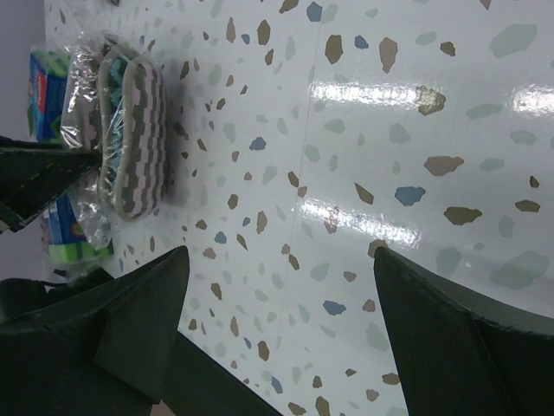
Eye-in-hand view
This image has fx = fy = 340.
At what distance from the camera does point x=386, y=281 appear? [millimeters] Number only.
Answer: 131
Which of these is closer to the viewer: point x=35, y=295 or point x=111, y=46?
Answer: point x=111, y=46
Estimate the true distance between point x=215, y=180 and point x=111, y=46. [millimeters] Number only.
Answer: 152
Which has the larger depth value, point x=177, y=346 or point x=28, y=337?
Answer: point x=177, y=346
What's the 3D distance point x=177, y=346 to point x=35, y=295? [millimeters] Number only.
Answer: 212
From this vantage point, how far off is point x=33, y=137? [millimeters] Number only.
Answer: 486
